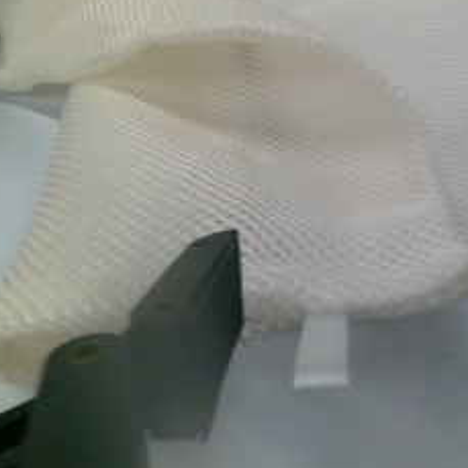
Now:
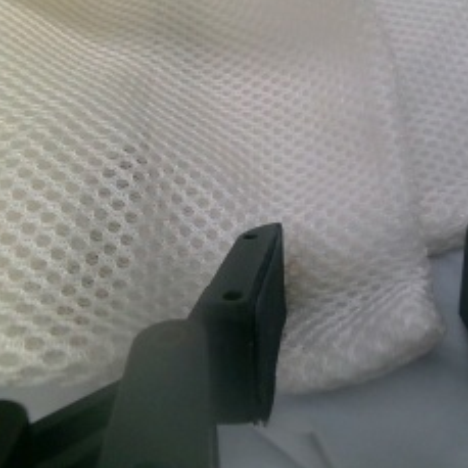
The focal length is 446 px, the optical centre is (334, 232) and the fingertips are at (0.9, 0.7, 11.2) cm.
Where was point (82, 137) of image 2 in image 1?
[207, 186]
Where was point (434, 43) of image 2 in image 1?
[460, 127]
